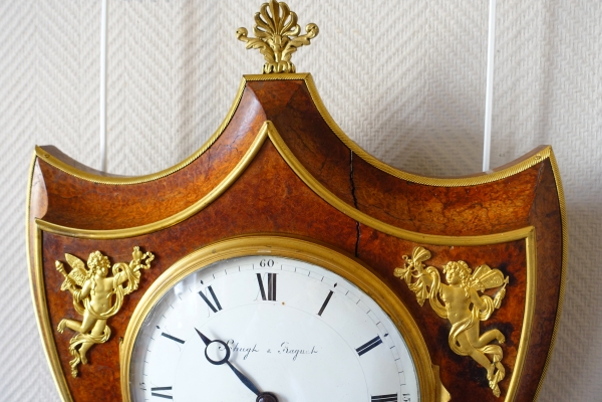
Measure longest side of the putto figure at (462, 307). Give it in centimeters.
~9.9 centimeters.
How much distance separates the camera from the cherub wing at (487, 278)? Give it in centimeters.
~59.4 centimeters.
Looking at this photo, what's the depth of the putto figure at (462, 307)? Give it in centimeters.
~59.4 centimeters.
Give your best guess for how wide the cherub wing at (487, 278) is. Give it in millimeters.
~15 millimeters.
